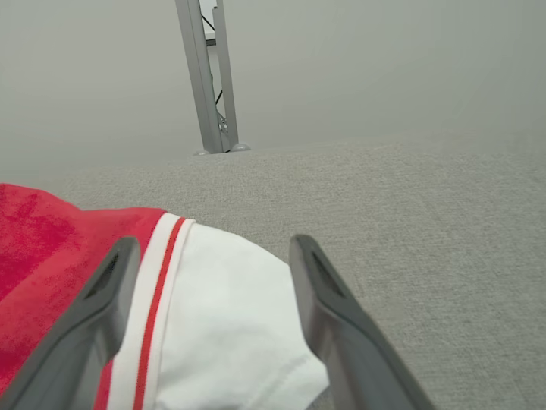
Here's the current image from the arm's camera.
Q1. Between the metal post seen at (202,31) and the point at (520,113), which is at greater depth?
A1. The point at (520,113).

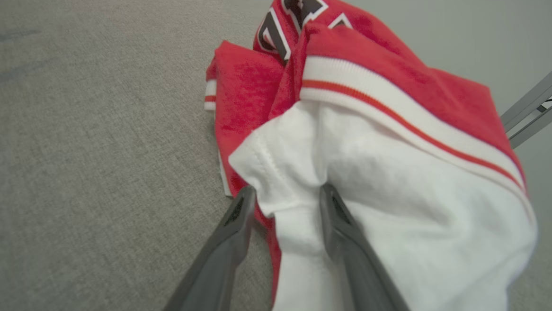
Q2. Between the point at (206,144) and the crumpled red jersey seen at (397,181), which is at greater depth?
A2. The point at (206,144).

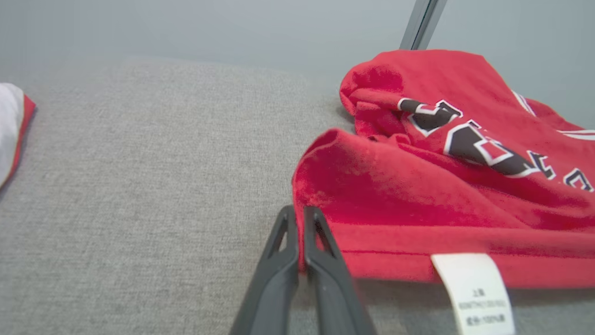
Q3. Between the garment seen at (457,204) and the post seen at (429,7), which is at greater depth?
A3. The post.

